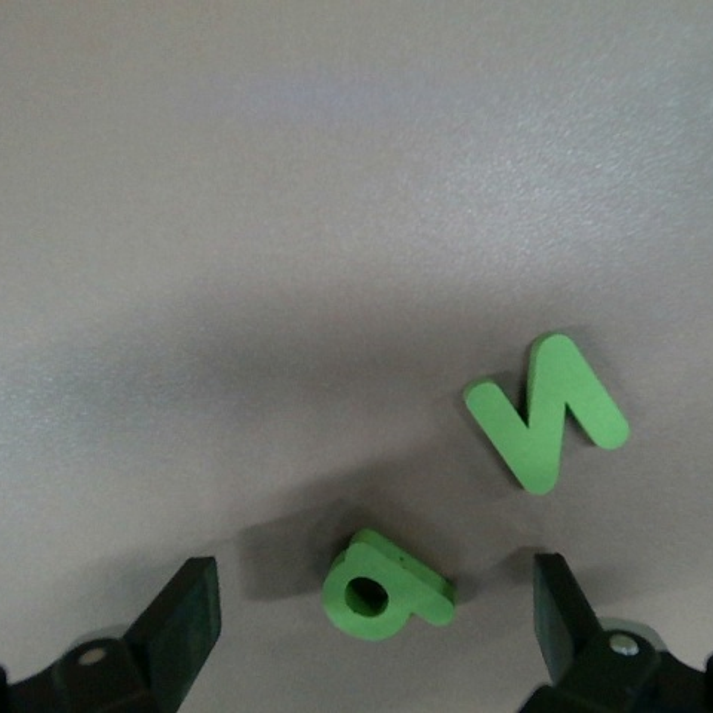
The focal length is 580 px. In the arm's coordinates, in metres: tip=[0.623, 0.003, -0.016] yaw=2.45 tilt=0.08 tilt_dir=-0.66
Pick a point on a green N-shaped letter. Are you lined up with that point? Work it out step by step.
Green N-shaped letter: at (565, 385)
Going straight down, the gripper lands at: (376, 568)
Error right in the image ≈ 0.049 m
Error up in the image ≈ 0.055 m
Image right, in the arm's axes = (cos(yaw), sin(yaw)) = (cos(2.45), sin(2.45)) = (-0.770, 0.638)
Image up, in the arm's axes = (-sin(yaw), cos(yaw)) = (-0.638, -0.770)
Move = error right × image right + error up × image up = 0.049 × (-0.770, 0.638) + 0.055 × (-0.638, -0.770) = (-0.073, -0.011) m
Target = tip + move = (0.623, 0.003) + (-0.073, -0.011) = (0.550, -0.008) m
Length of the move = √((-0.073)² + (-0.011)²) = 0.074 m
Lined up (within 0.02 m)? 0.074 ≥ 0.02, so no
